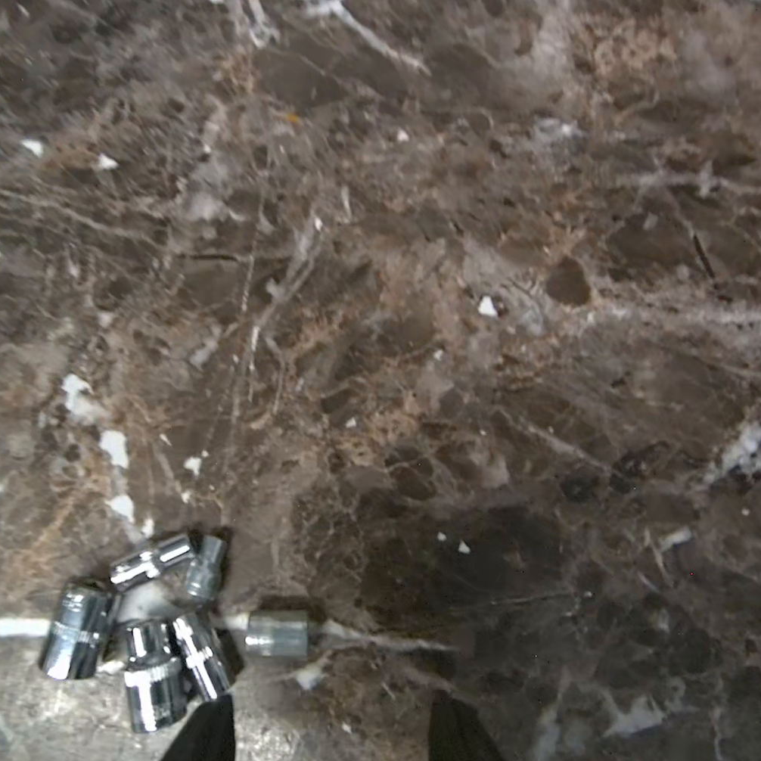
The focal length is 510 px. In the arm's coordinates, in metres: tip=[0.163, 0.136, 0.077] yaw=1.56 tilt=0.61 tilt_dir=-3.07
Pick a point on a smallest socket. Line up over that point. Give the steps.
Smallest socket: at (279, 630)
Where the gripper would land: (340, 627)
Offset right in the image ~ -0.018 m
Offset up in the image ~ 0.002 m
Image right, in the arm's axes = (cos(yaw), sin(yaw)) = (cos(1.56), sin(1.56)) = (0.011, 1.000)
Image up, in the arm's axes = (-sin(yaw), cos(yaw)) = (-1.000, 0.011)
Move = offset right * image right + offset up * image up = -0.018 * (0.011, 1.000) + 0.002 * (-1.000, 0.011) = (-0.002, -0.018) m
New position = tip + move = (0.163, 0.136) + (-0.002, -0.018) = (0.161, 0.118) m
Length of the move = sqrt((-0.002)**2 + (-0.018)**2) = 0.018 m
Lined up already (within 0.02 m)? 0.018 < 0.02, so yes
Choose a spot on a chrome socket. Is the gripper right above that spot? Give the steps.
Chrome socket: at (82, 620)
Where the gripper would land: (340, 627)
Offset right in the image ~ -0.077 m
Offset up in the image ~ 0.004 m
Image right, in the arm's axes = (cos(yaw), sin(yaw)) = (cos(1.56), sin(1.56)) = (0.011, 1.000)
Image up, in the arm's axes = (-sin(yaw), cos(yaw)) = (-1.000, 0.011)
Move = offset right * image right + offset up * image up = -0.077 * (0.011, 1.000) + 0.004 * (-1.000, 0.011) = (-0.005, -0.077) m
New position = tip + move = (0.163, 0.136) + (-0.005, -0.077) = (0.158, 0.059) m
Length of the move = sqrt((-0.005)**2 + (-0.077)**2) = 0.077 m
Lined up (within 0.02 m)? 0.077 >= 0.02, so no
